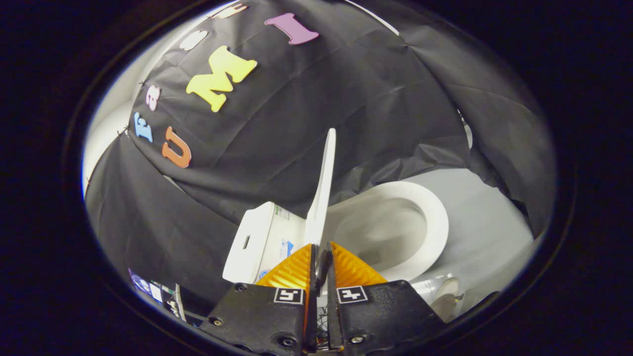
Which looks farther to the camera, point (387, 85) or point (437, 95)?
point (387, 85)

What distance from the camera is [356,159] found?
3.388ft

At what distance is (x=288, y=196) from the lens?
126.4 centimetres

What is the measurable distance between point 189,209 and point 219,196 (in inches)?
14.56

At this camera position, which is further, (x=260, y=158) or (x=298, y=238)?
(x=260, y=158)

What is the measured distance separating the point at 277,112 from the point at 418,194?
0.81m

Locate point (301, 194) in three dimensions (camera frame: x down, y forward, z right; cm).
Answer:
(12.2, 125.2, -15.1)

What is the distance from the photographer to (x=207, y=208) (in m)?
1.21

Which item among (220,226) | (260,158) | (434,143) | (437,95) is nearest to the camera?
(437,95)

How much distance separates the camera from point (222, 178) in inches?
43.83

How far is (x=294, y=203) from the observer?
4.378 ft

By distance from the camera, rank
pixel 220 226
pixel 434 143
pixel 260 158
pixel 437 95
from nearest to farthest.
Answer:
pixel 437 95
pixel 434 143
pixel 260 158
pixel 220 226

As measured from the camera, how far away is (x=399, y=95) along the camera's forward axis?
64.0 centimetres

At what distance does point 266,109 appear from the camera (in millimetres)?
759

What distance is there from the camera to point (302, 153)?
0.98m

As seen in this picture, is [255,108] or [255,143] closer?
[255,108]

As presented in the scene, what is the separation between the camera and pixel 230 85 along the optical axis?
1.947 ft

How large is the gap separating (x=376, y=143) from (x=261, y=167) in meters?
0.79

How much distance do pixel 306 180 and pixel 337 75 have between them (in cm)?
81.9

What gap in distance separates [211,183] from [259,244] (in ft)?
3.42

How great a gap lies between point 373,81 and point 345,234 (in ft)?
2.73

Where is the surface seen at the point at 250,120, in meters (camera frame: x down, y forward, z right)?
(-0.403, 0.805, -0.409)

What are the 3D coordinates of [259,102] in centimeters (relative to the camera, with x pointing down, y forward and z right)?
(-49.3, 72.5, -33.5)
